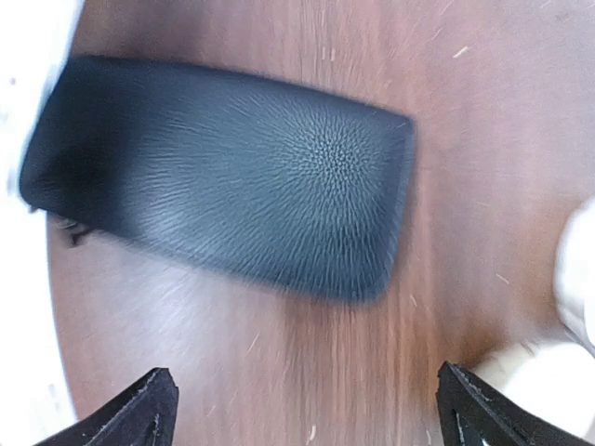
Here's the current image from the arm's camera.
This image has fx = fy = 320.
Estimate depth: pixel 204,88.
Answer:
158 mm
Of pixel 530,124 and pixel 310,90, which one is farther from the camera?
Answer:
Pixel 530,124
what is distance between pixel 310,90 and pixel 530,124
Answer:
177 mm
Give me the range from the camera to pixel 117,331.
Answer:
177 mm
Give me the direct distance from pixel 347,82 to pixel 204,88.
Answer:
88 mm
Could you work out the distance between pixel 177,152 and pixel 117,331?
Answer:
125 mm
Quick one: depth of pixel 347,82?
Answer:
185 mm
